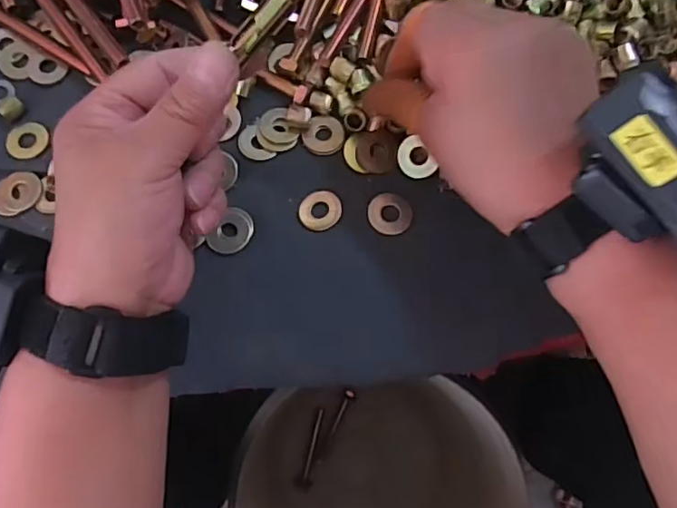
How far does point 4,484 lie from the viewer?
0.688 ft

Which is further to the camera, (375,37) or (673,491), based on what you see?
(375,37)

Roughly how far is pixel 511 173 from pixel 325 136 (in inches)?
4.70

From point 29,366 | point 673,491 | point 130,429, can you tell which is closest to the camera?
point 29,366

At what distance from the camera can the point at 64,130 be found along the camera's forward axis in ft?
0.75

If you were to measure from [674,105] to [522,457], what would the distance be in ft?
1.28

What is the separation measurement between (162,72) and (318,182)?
11.3 cm

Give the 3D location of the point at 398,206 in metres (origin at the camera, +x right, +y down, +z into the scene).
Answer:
(0.033, -0.027, 0.322)

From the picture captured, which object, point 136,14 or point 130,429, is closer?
point 130,429

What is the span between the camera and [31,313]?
0.710 ft

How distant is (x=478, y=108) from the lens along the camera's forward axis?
24.7 centimetres

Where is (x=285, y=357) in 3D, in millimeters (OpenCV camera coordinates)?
(-28, 55, 305)

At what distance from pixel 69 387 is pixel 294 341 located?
12.1cm

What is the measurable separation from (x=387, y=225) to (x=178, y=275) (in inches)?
4.81

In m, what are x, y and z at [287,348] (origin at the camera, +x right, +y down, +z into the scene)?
(-0.027, 0.050, 0.304)

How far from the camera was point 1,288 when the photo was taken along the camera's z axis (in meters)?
0.21

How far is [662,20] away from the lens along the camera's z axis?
0.32 meters

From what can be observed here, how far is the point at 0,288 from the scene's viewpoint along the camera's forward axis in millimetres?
211

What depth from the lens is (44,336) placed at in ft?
0.68

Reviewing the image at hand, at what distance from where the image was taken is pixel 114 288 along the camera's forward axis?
211mm

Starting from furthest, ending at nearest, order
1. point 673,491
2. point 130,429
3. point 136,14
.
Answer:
point 136,14 → point 673,491 → point 130,429

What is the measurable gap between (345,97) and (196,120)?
0.420 ft

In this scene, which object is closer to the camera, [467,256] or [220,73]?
[220,73]
